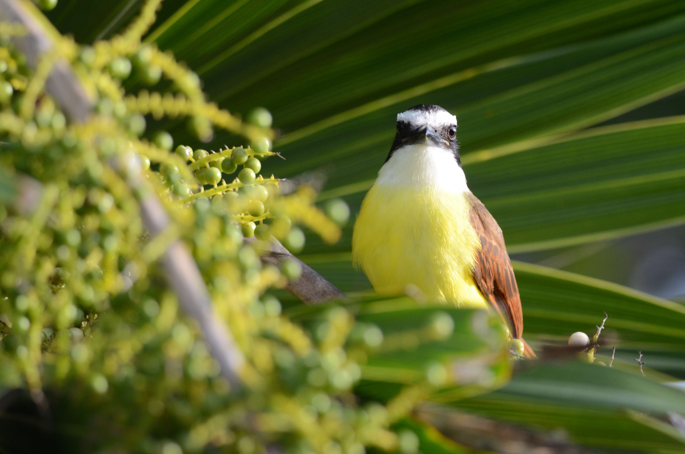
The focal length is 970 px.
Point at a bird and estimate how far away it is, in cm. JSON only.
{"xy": [434, 225], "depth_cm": 46.9}
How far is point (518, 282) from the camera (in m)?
0.477
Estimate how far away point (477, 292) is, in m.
0.479
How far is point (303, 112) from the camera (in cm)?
42.4
